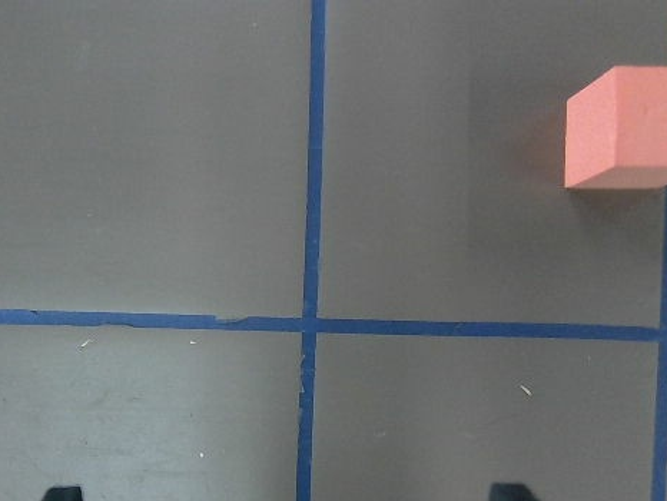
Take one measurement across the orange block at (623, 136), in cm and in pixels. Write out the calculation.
Actual span ≈ 7.6 cm
Edges: (623, 66), (623, 188)
Apparent span = 188 − 66 = 122 px
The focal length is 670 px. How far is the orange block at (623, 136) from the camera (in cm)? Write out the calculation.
Depth = focal length × actual span ÷ apparent span = 670 × 7.6 ÷ 122 = 41.7 cm
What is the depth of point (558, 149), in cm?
44.6
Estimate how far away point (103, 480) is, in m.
0.462
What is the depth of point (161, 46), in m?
0.452
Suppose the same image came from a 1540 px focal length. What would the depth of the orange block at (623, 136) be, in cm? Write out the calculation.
Depth = focal length × actual span ÷ apparent span = 1540 × 7.6 ÷ 122 = 95.9 cm
